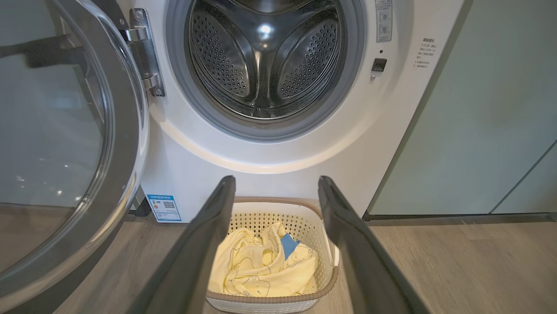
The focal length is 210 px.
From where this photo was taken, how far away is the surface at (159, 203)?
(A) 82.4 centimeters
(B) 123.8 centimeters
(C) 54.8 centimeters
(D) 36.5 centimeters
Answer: C
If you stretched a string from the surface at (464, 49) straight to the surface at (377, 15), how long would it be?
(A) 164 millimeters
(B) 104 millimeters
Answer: A
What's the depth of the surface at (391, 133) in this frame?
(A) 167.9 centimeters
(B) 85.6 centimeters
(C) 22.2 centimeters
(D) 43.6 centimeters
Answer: D
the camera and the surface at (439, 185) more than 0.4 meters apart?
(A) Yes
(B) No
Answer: A
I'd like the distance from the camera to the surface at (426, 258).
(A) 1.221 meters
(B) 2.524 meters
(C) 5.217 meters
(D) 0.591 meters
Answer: D
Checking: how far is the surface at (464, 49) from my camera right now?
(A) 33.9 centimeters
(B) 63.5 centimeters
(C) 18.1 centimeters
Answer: A
